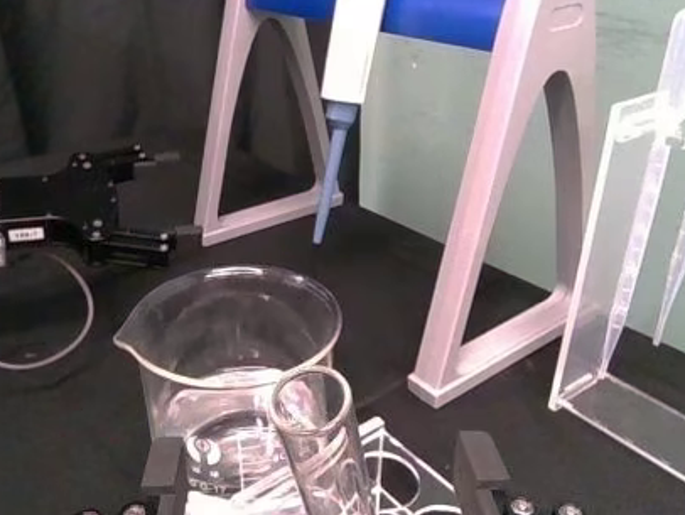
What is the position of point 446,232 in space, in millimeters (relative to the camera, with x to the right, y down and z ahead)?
(154, -39, 1027)

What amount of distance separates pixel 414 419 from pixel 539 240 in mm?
561

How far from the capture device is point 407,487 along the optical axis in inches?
14.28

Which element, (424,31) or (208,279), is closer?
(208,279)

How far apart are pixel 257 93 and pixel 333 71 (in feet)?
1.856

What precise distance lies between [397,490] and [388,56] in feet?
2.504

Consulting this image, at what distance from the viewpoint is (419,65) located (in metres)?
0.957

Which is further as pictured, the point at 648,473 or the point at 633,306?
the point at 633,306

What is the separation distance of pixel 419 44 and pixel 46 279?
62.5cm

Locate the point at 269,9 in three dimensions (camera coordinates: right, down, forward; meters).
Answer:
(-0.059, -0.197, 0.520)

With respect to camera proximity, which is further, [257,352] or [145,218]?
[145,218]

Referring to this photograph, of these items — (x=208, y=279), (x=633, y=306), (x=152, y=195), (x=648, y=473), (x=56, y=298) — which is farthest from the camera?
(x=633, y=306)

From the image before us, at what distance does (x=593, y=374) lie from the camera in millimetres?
436

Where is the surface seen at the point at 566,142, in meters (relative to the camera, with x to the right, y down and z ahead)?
(0.135, -0.070, 0.420)

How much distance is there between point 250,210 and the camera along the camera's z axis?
650 mm

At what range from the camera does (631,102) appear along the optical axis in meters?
0.340

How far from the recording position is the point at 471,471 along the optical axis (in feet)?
0.503

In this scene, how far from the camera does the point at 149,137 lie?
0.879 metres

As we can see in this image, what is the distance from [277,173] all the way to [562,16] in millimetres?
446

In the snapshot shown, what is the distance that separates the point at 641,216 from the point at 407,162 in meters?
0.689

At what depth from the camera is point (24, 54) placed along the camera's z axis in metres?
0.765

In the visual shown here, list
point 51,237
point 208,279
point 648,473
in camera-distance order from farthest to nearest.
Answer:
point 51,237
point 648,473
point 208,279

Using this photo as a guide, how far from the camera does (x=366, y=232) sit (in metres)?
0.638
